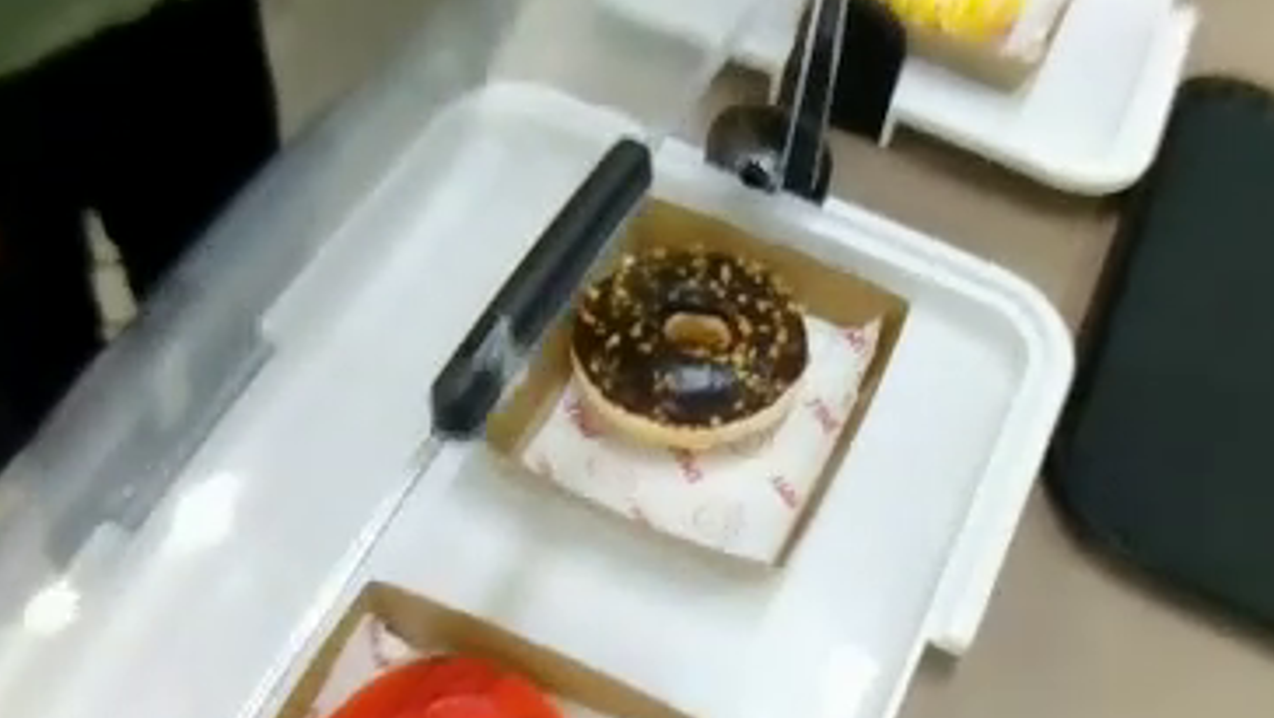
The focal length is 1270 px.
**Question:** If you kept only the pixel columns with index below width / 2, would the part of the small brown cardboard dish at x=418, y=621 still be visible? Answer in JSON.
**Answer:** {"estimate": "yes"}

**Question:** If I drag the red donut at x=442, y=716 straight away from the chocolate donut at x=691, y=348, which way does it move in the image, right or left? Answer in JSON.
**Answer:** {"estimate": "left"}

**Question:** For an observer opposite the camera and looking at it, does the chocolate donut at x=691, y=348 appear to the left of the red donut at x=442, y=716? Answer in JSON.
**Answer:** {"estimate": "yes"}

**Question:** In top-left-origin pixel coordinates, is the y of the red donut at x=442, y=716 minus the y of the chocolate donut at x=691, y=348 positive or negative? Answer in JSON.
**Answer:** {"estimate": "positive"}

